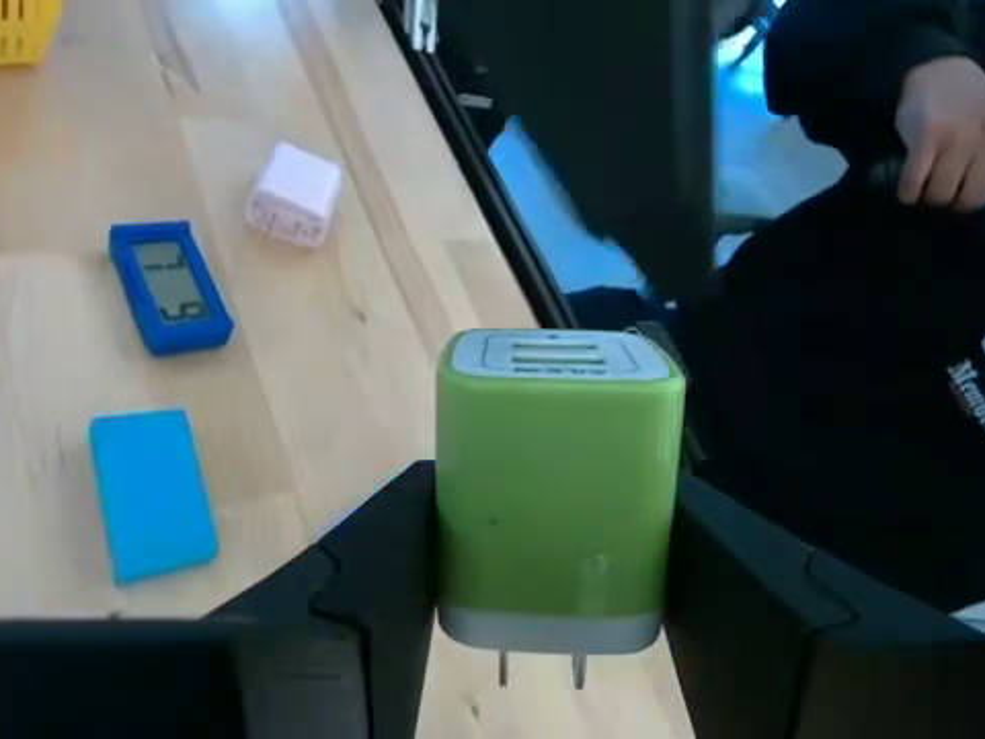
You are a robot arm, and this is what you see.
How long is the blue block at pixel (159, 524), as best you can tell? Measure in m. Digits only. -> 0.063
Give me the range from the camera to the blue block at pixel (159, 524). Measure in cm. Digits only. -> 24.2
